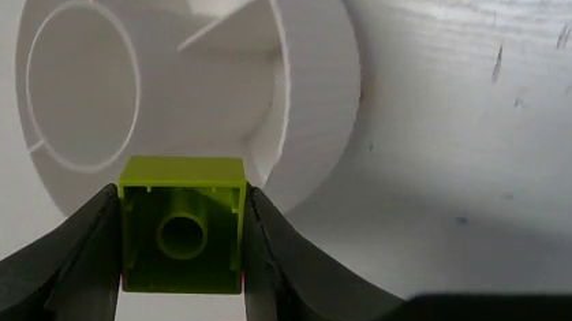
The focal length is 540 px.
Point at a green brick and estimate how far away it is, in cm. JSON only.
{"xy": [182, 201], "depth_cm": 13.3}
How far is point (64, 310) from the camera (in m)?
0.08
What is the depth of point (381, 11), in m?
0.25
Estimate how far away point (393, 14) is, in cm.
24.3
